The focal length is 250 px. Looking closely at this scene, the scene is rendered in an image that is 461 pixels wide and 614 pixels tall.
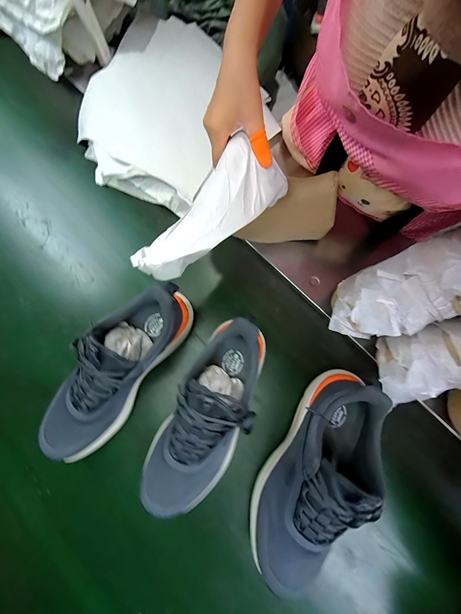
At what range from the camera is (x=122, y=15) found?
587 millimetres

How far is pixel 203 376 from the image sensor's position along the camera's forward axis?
1.256ft

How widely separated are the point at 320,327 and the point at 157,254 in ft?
1.094

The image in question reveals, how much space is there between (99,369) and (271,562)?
1.157ft

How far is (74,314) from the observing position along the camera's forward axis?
0.500m

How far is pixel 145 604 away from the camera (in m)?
0.397

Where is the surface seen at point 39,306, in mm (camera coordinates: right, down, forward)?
(-380, 0, 501)

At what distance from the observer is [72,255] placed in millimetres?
523

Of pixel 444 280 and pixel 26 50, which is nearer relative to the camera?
pixel 444 280

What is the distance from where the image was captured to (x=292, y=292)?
1.608 feet

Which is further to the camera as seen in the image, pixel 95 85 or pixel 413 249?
pixel 95 85

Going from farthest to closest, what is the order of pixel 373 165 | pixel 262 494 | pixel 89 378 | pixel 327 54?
pixel 262 494 → pixel 89 378 → pixel 373 165 → pixel 327 54

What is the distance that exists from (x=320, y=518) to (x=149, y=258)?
381mm

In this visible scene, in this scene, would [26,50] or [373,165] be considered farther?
[26,50]

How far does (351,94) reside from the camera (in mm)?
196

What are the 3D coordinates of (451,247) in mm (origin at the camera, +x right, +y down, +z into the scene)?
(261, -71, 298)

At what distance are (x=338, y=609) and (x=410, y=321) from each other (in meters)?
0.449

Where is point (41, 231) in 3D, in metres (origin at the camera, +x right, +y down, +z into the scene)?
(-0.406, -0.163, 0.538)

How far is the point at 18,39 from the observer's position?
0.586m

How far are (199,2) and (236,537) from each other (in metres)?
1.665

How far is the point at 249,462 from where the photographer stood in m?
0.438

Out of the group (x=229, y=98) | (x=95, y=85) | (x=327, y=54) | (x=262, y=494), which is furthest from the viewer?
(x=95, y=85)

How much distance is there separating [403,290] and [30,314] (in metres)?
0.648
